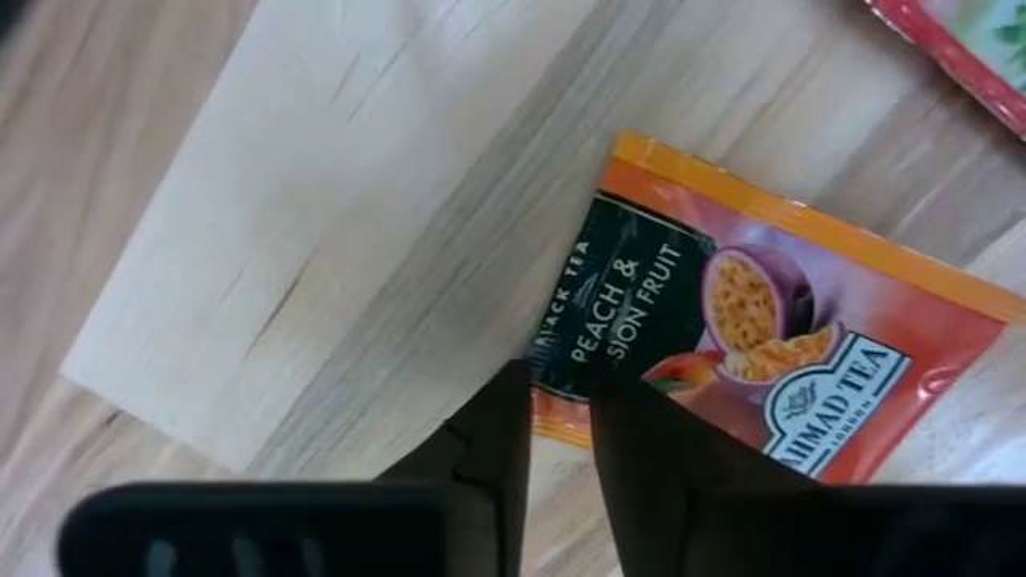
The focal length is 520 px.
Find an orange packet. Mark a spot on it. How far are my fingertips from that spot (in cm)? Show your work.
Where the fingertips would meet: pixel (564, 384), depth ≈ 11.0 cm
Orange packet: pixel (749, 305), depth ≈ 9.8 cm
Ahead = object depth - fingertip depth = 9.8 - 11.0 = -1.2 cm
Right of the fingertips ≈ 3.4 cm
Down from the fingertips ≈ -1.7 cm
Total distance = √(ahead² + right² + down²) = √((-1.2)² + 3.4² + (-1.7)²) = 4.0 cm
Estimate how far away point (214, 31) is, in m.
0.087
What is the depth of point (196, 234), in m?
0.099
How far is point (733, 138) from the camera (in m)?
0.093
